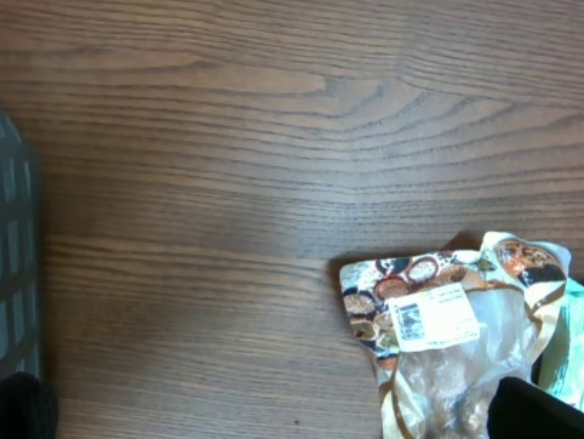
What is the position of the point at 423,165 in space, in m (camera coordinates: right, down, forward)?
(0.089, -0.037, 0.322)

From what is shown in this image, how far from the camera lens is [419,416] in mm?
318

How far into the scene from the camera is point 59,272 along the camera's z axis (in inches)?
11.88

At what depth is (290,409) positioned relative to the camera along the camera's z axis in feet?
1.064

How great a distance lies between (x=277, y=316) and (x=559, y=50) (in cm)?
26.5

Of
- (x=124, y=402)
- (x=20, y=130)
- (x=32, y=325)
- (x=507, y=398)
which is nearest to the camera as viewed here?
(x=507, y=398)

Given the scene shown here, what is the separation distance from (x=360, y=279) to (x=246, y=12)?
7.40 inches

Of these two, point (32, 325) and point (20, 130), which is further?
point (20, 130)

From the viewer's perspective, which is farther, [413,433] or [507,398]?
[413,433]

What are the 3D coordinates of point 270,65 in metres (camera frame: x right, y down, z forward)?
(-0.015, -0.101, 0.307)

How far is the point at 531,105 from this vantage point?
32.8 cm

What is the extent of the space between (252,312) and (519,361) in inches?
7.04

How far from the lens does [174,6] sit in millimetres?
298

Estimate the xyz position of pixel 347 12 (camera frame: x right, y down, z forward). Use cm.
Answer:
(3.6, -13.6, 31.0)

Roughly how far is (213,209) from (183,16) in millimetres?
126

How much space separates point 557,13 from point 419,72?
10.4 centimetres

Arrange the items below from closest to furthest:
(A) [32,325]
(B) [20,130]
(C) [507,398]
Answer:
(C) [507,398] < (A) [32,325] < (B) [20,130]

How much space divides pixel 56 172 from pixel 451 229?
270mm

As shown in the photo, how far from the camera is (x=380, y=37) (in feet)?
1.029

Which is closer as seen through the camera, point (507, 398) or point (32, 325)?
point (507, 398)

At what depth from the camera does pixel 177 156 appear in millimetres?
304

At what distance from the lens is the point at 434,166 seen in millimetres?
323

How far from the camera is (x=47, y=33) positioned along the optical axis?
29.0cm
